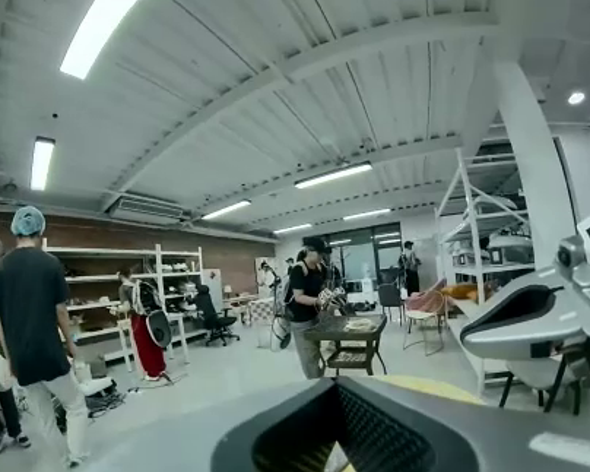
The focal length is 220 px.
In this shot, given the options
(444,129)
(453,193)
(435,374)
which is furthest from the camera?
(444,129)

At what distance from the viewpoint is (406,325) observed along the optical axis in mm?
3435

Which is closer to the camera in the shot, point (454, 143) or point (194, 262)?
point (454, 143)

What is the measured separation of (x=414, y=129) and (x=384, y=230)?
263.2cm

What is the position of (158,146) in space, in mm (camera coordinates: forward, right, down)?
(2521, -1677, -1117)

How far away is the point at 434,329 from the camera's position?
9.671 feet

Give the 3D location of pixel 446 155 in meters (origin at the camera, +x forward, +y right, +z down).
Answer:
(3.127, 2.449, -1.435)

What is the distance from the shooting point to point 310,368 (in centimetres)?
183.6

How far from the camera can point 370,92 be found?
206.6cm

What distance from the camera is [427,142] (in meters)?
2.78

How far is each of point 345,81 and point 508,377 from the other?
282.7 cm

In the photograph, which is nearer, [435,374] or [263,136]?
[435,374]

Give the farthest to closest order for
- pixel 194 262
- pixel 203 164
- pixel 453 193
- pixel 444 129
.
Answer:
pixel 194 262, pixel 203 164, pixel 444 129, pixel 453 193

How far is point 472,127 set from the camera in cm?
212.5

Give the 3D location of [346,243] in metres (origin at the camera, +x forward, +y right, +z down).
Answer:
(5.191, 1.238, 0.159)

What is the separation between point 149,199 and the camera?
3648 millimetres

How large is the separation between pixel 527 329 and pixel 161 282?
4.69m

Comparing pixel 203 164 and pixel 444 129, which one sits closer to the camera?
pixel 444 129

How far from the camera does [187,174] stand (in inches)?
134.81

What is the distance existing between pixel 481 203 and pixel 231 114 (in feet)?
8.64

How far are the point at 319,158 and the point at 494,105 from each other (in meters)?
2.42

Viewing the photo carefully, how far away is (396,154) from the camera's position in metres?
2.99

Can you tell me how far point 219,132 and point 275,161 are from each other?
40.06 inches
